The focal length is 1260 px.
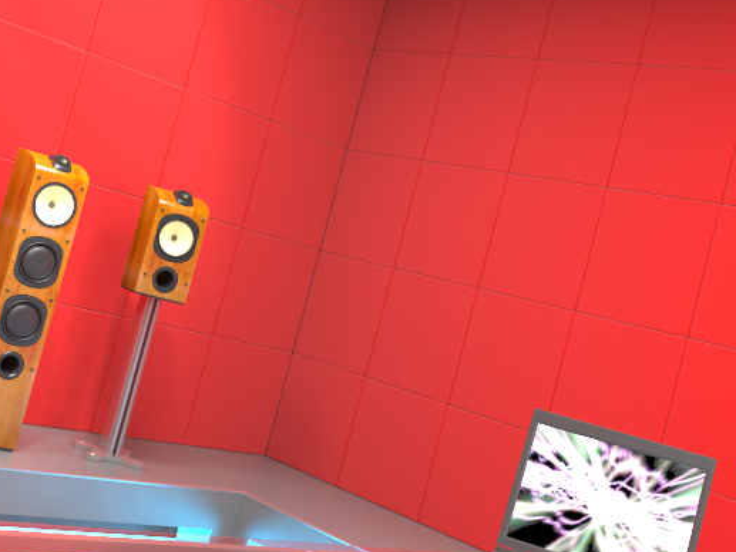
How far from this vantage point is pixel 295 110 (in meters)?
5.74

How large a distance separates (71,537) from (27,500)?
267cm

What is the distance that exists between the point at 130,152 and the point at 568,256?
1.83 m

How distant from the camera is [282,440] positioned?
592cm

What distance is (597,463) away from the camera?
235 cm

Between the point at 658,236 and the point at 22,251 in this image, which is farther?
the point at 658,236

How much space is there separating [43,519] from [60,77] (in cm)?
169

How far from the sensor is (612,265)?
4.87m

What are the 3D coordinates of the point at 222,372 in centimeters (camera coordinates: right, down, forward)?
(-66, 43, 571)

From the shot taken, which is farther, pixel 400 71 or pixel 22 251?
pixel 400 71

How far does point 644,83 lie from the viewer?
4.93 meters

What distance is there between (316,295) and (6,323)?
1.91m

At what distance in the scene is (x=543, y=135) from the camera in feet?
17.1

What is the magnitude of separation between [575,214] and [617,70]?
0.60 metres

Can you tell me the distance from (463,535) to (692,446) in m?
1.06

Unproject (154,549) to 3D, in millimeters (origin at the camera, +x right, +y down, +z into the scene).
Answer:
(-290, 371, 1720)

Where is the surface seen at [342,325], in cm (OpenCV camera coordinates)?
(-12, 22, 580)

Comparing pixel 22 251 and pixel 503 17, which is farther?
pixel 503 17

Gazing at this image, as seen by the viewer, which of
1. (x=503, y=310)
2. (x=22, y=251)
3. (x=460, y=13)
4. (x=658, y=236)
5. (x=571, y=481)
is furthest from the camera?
(x=460, y=13)

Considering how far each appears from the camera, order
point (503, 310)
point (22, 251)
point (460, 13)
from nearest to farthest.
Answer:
point (22, 251) < point (503, 310) < point (460, 13)

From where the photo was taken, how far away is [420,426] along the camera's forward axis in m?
5.36

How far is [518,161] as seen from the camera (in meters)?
5.28

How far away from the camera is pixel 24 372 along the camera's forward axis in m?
4.39
